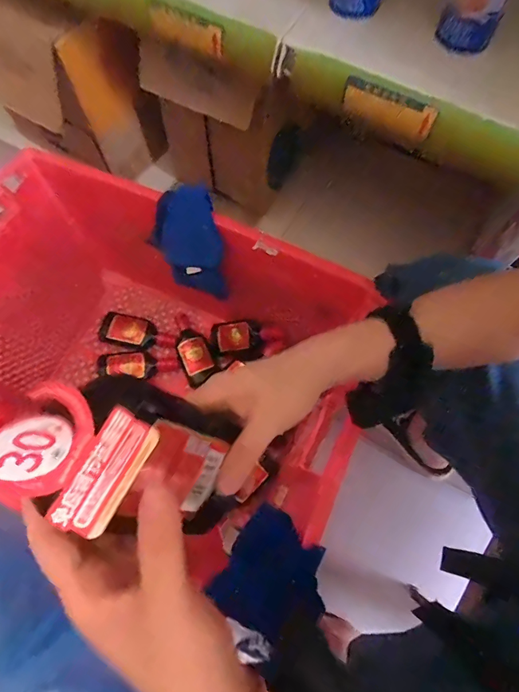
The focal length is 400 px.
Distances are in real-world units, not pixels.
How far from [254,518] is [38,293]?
0.580 meters

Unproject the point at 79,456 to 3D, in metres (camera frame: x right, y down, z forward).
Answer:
(-0.080, 0.049, 0.180)

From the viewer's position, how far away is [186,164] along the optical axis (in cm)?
78.4

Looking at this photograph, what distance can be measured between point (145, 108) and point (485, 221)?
1.943 ft

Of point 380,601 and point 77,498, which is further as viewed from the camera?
point 380,601

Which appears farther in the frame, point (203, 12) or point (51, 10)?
point (51, 10)

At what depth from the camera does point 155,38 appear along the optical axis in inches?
18.79

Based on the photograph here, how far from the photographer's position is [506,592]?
17.02 inches

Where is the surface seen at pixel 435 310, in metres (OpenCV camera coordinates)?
(0.153, -0.031, 0.351)

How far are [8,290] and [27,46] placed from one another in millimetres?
365

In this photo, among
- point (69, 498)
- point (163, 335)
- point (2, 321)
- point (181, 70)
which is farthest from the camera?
point (163, 335)

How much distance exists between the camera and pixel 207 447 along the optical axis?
0.823 feet

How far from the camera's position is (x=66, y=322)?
81.4 cm

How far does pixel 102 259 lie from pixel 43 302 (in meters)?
0.145

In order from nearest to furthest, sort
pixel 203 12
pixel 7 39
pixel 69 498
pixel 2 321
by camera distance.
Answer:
pixel 69 498 → pixel 203 12 → pixel 7 39 → pixel 2 321

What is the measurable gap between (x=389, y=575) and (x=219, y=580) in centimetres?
43.3

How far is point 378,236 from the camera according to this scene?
62.3 cm

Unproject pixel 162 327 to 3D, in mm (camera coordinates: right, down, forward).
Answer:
(-209, -39, 871)

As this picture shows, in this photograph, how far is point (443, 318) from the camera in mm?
350

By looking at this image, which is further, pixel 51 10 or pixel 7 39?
pixel 7 39

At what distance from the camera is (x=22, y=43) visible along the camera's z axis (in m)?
0.569

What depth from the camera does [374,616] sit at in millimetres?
722

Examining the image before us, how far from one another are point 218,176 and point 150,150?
162mm
